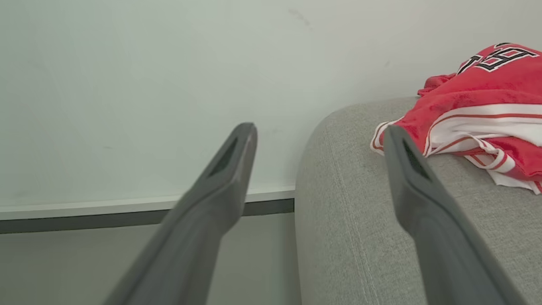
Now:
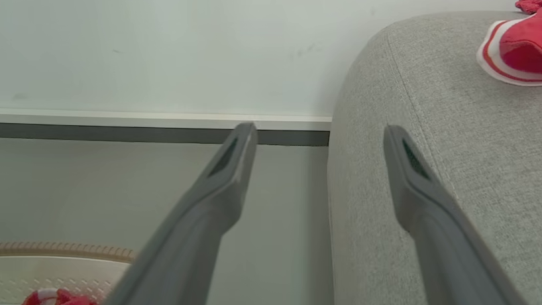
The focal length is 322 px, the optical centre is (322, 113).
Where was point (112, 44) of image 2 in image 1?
[110, 143]
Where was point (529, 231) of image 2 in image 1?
[396, 256]
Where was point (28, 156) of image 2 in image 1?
[30, 247]
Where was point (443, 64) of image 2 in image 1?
[359, 148]
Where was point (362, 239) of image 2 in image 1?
[312, 279]
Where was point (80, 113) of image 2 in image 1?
[78, 203]
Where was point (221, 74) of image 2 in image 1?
[203, 158]
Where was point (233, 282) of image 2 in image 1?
out of view
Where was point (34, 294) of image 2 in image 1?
out of view
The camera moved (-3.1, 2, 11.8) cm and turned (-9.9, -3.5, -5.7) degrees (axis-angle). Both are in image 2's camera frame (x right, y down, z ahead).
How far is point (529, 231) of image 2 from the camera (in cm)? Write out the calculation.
Same point in image 1: (396, 256)
Lens distortion: small
With the camera's turn undone = (396, 256) rotated by (9.9, 3.5, 5.7) degrees = (401, 202)
Shift in x = 401 - 529 = -128 px
Pixels from centre = 401 - 322 = 79 px
Depth = (focal length · move right - pixels from centre · move ahead) / shift = (322 · (-3.1) - 79 · 11.8) / (-128) = (-998.2 - 932.2) / (-128) = -1930.4 / (-128) = 15.1 cm
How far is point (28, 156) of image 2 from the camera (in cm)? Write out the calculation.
Same point in image 1: (30, 247)
Lens distortion: too large to triangulate
Estimated depth ≈ 55.2 cm
